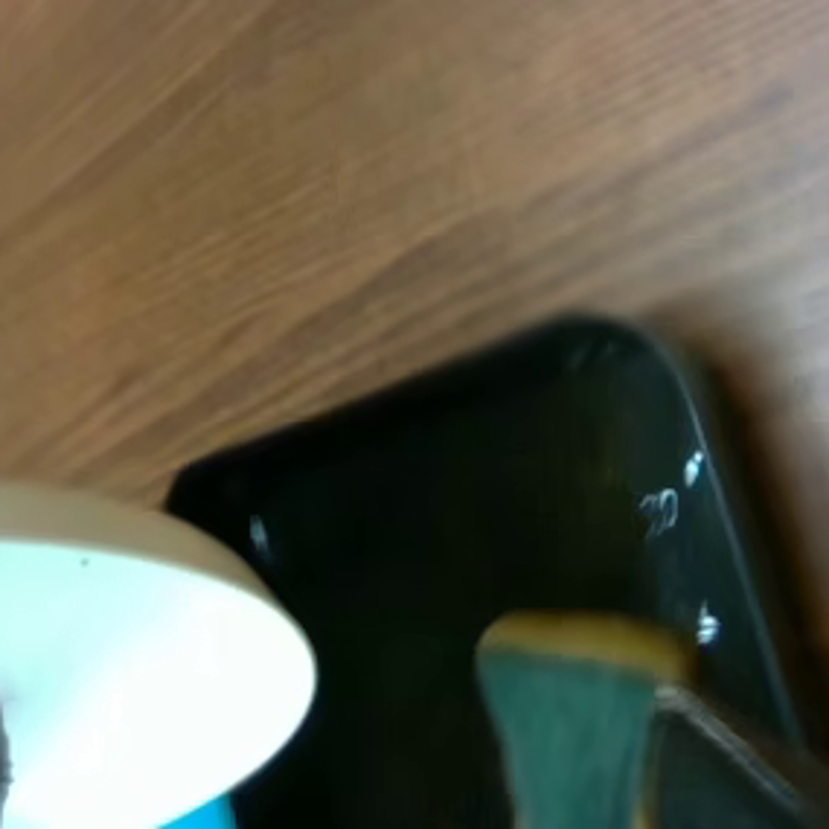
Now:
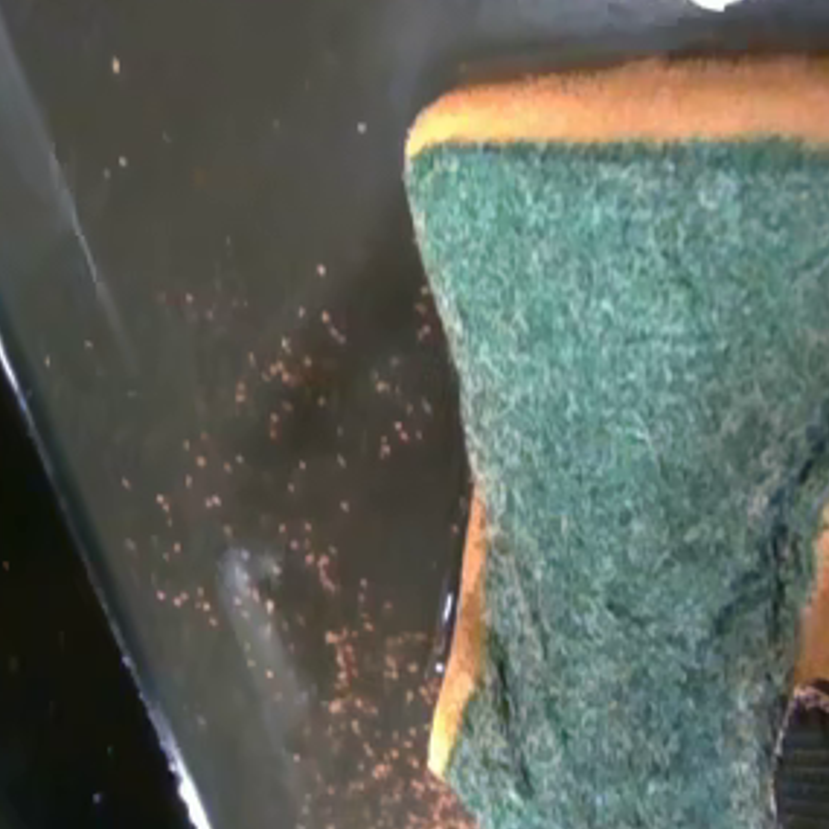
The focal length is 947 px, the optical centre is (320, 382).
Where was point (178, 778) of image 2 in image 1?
out of view
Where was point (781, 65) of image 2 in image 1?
[618, 627]
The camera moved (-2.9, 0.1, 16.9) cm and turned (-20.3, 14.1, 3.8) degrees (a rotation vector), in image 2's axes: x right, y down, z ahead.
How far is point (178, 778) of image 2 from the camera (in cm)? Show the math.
Same point in image 1: out of view, so can't triangulate
Depth ≈ 19.2 cm
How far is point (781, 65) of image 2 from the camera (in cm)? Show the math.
Same point in image 1: (618, 627)
Lens distortion: small
Corrected for the turn = (618, 627) rotated by (20.3, -14.1, -3.8) degrees = (373, 270)
Parallax in x = 373 - 781 = -408 px
Pixels from centre = 373 - 320 = 53 px
Depth = (focal length · move right - pixels from centre · move ahead) / parallax = (947 · (-2.9) - 53 · 16.9) / (-408) = (-2746.3 - 895.7) / (-408) = -3642 / (-408) = 8.9 cm
